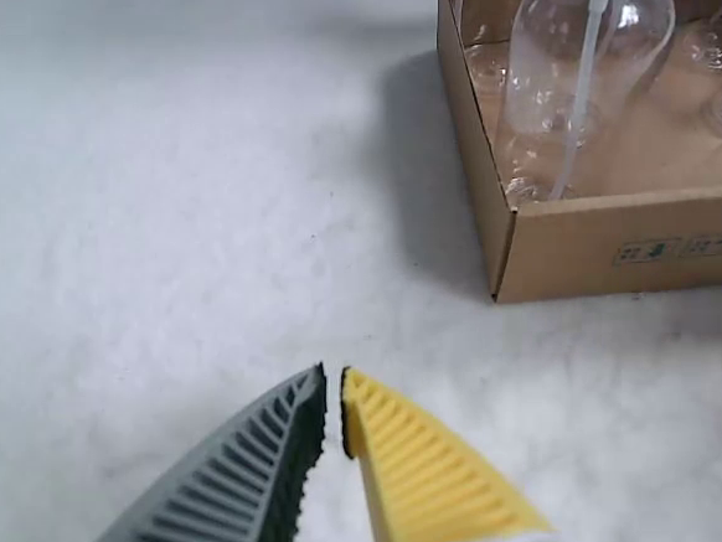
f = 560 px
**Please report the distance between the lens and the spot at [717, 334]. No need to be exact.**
Approx. 19 cm.

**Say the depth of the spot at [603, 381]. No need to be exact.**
Approx. 19 cm.

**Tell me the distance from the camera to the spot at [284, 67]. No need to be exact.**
Approx. 30 cm.

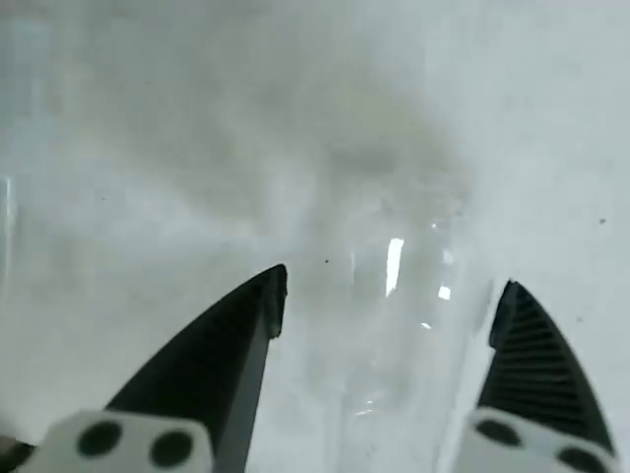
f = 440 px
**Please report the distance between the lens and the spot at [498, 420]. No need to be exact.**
Approx. 8 cm.

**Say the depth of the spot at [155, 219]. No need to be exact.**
Approx. 14 cm.

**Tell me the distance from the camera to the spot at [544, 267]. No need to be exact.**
Approx. 14 cm.

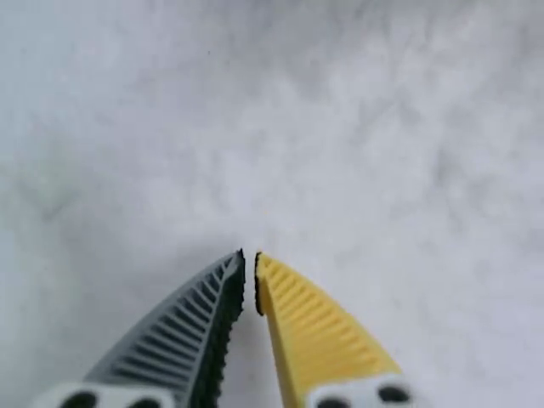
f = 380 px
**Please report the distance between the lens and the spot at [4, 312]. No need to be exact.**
Approx. 17 cm.

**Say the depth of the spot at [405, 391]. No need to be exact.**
Approx. 8 cm.

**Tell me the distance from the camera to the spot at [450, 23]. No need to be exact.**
Approx. 15 cm.

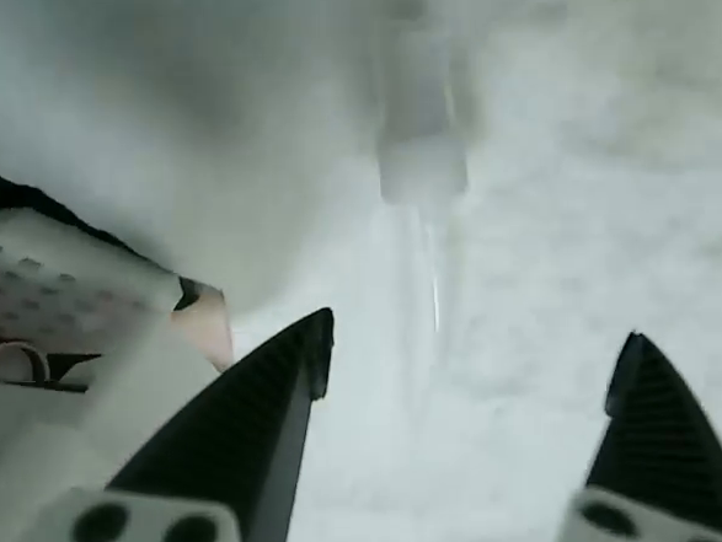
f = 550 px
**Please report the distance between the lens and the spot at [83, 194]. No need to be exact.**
Approx. 18 cm.

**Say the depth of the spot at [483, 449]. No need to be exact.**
Approx. 21 cm.

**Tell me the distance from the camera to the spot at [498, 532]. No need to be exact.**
Approx. 23 cm.

